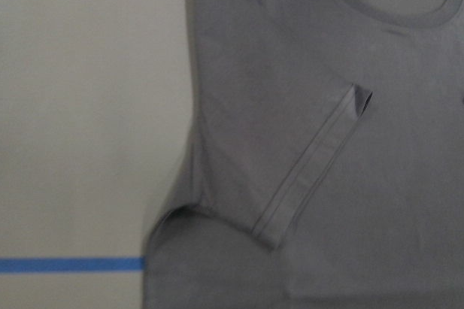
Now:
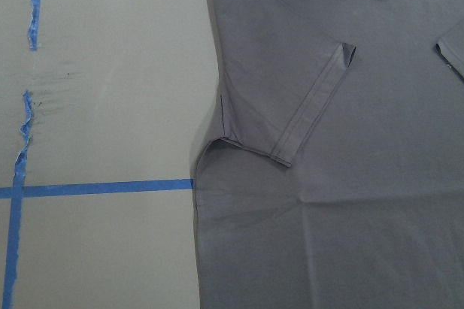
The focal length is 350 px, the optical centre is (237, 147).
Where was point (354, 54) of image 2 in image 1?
[369, 101]
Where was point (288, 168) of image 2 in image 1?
[275, 248]
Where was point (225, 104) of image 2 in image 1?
[199, 155]
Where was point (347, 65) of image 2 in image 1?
[360, 115]
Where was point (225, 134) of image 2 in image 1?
[193, 199]
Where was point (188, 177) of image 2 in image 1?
[137, 254]
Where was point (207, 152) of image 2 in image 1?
[168, 222]
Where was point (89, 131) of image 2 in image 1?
[7, 183]
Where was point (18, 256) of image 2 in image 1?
out of view
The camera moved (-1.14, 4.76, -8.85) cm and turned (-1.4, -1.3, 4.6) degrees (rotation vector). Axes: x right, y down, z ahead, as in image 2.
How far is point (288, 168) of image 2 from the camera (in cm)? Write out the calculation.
Same point in image 1: (275, 248)
Lens distortion: small
With the camera's turn undone = (275, 248) rotated by (1.4, 1.3, -4.6) degrees = (290, 235)
Disparity in y = 235 − 168 = 67 px
Pixels from centre = 235 − 147 = 88 px
Depth = (focal length × move down − pixels from centre × move ahead) / disparity = (350 × 4.76 − 88 × (-8.85)) / 67 = (1666 − (-778.8)) / 67 = 2444.8 / 67 = 36.5 cm
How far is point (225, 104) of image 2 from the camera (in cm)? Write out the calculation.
Same point in image 1: (199, 155)
Lens distortion: small
With the camera's turn undone = (199, 155) rotated by (1.4, 1.3, -4.6) degrees = (207, 149)
Disparity in y = 149 − 104 = 45 px
Pixels from centre = 149 − 147 = 2 px
Depth = (focal length × move down − pixels from centre × move ahead) / disparity = (350 × 4.76 − 2 × (-8.85)) / 45 = (1666 − (-17.7)) / 45 = 1683.7 / 45 = 37.4 cm
